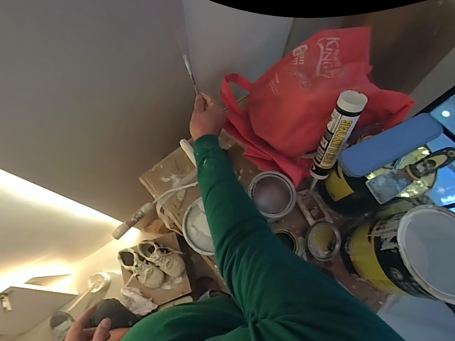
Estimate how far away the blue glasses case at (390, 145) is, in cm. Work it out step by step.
Opposite edges: (341, 169), (438, 121)
True size: about 20.5 cm
Apparent size = sqrt((438 - 341)^2 + (169 - 121)^2) = 108 px
Focal length: about 230 px
Distance = focal length * true size / apparent size = 230 * 20.5 / 108 = 43.7 cm
